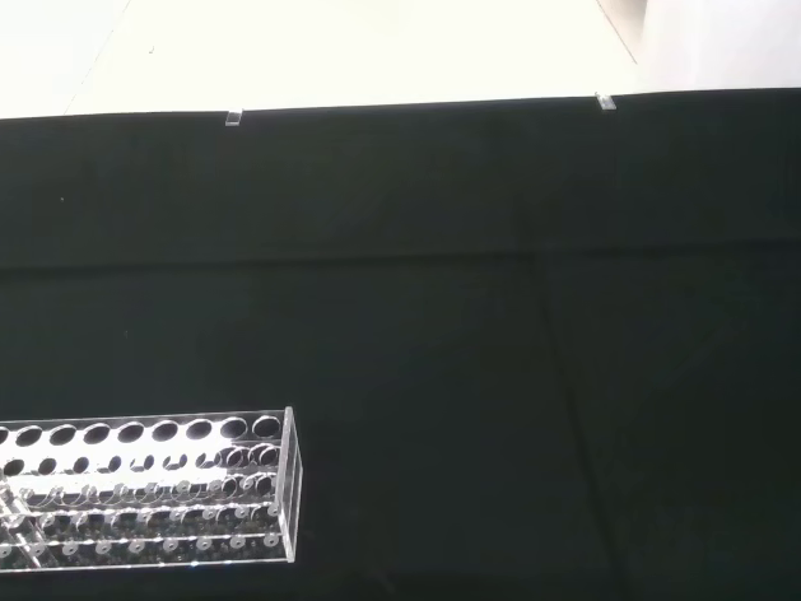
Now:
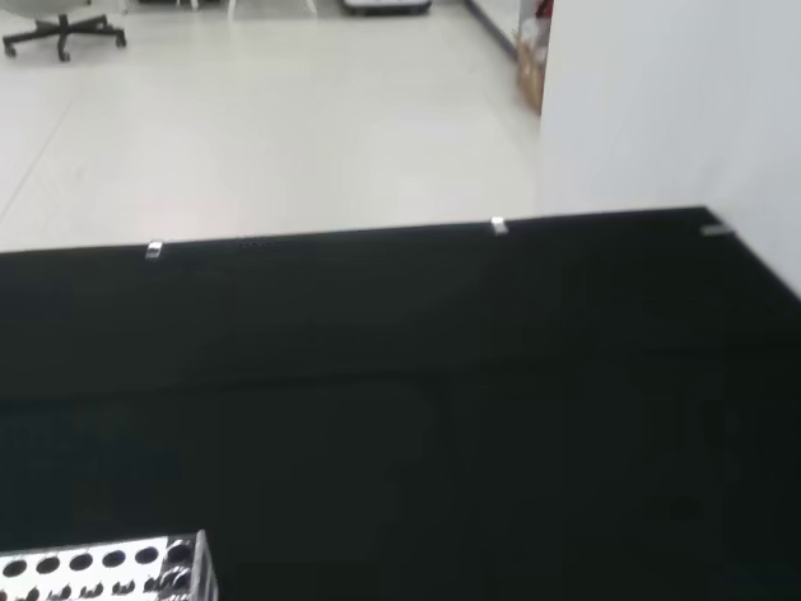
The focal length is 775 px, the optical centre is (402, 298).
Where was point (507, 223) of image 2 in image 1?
[614, 99]
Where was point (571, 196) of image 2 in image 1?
[679, 77]
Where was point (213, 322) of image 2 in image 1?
[295, 195]
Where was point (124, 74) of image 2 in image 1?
out of view
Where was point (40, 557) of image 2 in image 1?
[122, 424]
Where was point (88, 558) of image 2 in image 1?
[172, 428]
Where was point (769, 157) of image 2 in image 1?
out of view
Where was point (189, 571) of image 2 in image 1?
[276, 446]
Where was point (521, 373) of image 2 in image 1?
[630, 262]
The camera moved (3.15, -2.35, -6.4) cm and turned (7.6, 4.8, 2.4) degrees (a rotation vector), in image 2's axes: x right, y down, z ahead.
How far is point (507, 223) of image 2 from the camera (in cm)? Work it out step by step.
Same point in image 1: (614, 99)
Lens distortion: small
With the camera's turn undone = (614, 99) rotated by (-7.6, -4.8, -2.4) degrees = (535, 201)
Parallax in x = 535 - 507 = 28 px
Pixels from centre = 535 - 402 = 133 px
Depth = (focal length * move right - pixels from centre * move ahead) / parallax = (775 * 3.15 - 133 * (-6.4)) / 28 = (2441.25 - (-851.2)) / 28 = 3292.45 / 28 = 117.6 cm
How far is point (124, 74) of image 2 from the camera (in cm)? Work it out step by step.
Same point in image 1: out of view, so can't triangulate
Depth: about 352.2 cm
